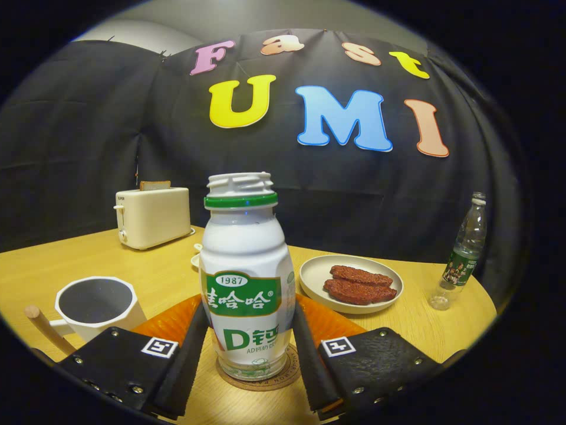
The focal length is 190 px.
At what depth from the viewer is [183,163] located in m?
0.851

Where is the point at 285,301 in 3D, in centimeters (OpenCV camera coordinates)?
(0.3, 5.6, 9.8)

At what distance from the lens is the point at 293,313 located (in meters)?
0.109

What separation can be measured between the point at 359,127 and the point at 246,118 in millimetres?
463

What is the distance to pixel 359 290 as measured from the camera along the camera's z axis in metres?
0.270

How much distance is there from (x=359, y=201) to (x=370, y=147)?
0.225 metres

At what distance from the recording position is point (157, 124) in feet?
2.870

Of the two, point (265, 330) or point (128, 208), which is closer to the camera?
point (265, 330)

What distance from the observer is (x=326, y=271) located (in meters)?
0.362

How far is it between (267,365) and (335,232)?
626mm

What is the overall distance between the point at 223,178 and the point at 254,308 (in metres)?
0.077

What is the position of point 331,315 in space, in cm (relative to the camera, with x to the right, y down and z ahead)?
(3.3, 7.1, 10.1)

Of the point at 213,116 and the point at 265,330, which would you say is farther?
the point at 213,116

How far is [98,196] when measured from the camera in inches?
29.59

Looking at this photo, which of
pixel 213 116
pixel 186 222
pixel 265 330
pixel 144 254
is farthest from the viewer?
pixel 213 116

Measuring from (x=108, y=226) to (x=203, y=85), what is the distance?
43.68 inches

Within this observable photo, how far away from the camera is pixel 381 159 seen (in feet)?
1.985

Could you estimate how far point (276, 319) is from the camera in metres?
0.093

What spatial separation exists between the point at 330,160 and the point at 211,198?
25.00 inches

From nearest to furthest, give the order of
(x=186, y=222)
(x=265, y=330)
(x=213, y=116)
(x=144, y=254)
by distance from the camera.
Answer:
(x=265, y=330) → (x=144, y=254) → (x=186, y=222) → (x=213, y=116)

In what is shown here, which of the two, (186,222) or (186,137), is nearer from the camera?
(186,222)

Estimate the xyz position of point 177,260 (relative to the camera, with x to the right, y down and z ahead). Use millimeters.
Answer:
(-251, 131, 401)

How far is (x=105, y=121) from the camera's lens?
666 mm
